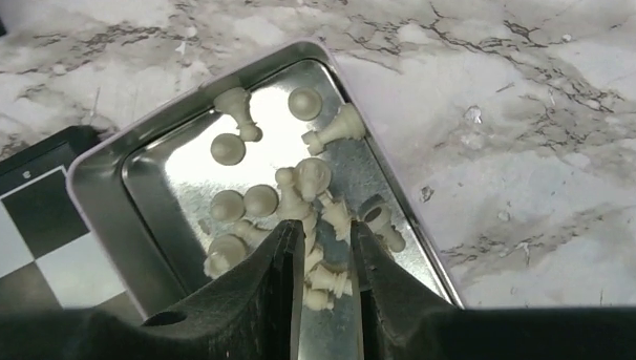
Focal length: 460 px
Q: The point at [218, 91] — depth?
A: 20.5 cm
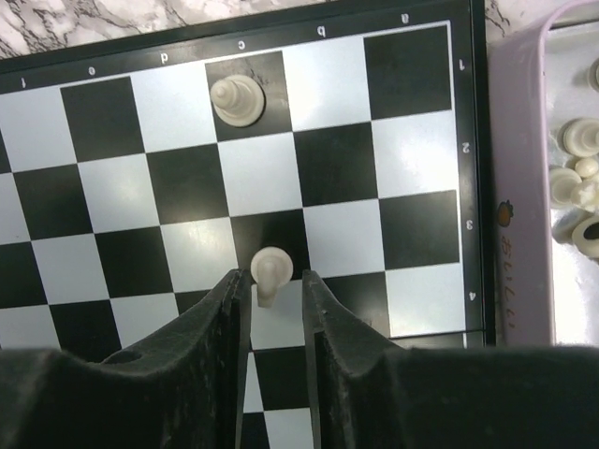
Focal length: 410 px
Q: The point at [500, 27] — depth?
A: 16.8 cm
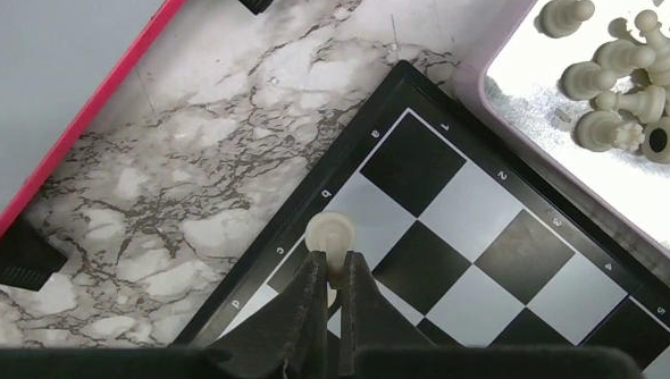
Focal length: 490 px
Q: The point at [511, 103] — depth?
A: 20.6 cm
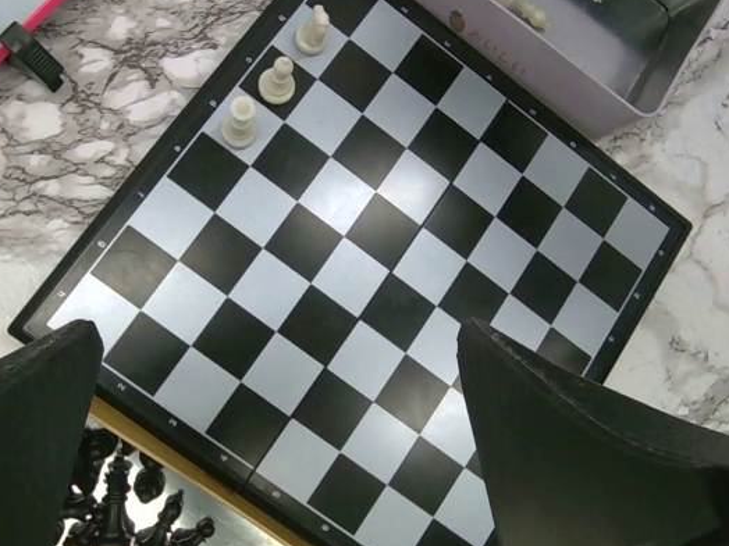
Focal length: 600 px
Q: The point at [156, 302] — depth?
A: 30.1 cm
